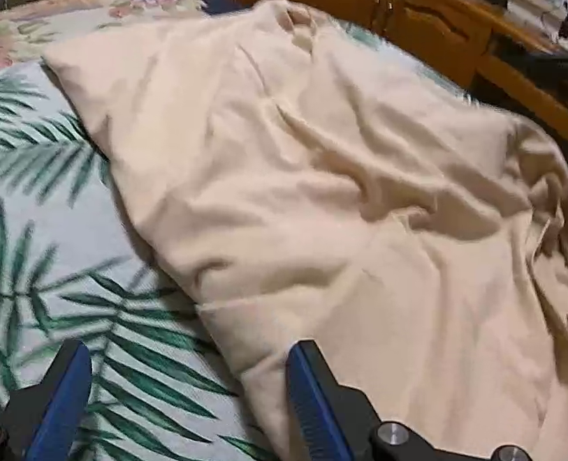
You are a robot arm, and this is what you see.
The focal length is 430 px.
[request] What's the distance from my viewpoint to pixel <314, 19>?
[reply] roughly 312 mm
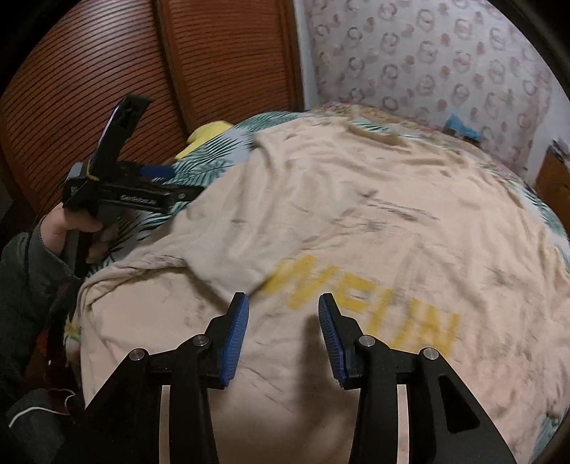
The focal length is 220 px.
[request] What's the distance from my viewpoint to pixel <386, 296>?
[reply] roughly 146 mm
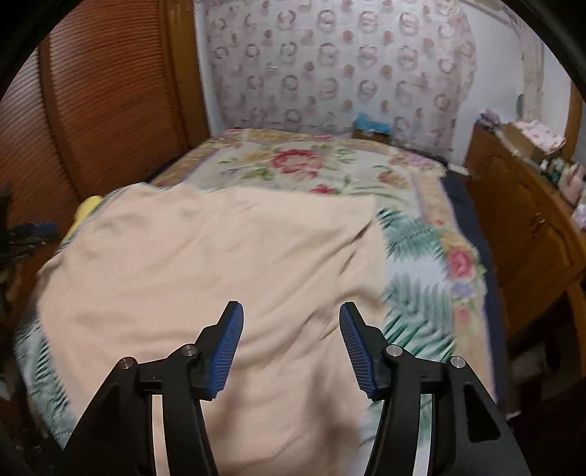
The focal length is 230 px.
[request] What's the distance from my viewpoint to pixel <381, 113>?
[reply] roughly 1459 mm
